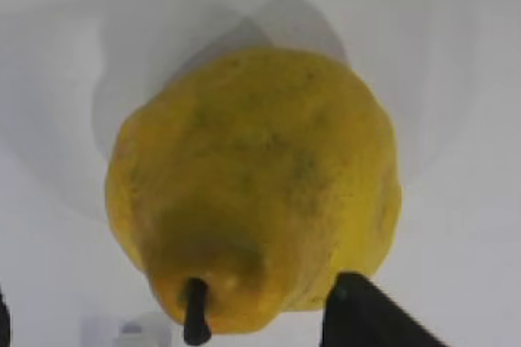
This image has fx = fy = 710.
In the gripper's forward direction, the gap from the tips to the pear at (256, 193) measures 2.8 cm.
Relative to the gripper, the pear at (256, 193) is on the right.
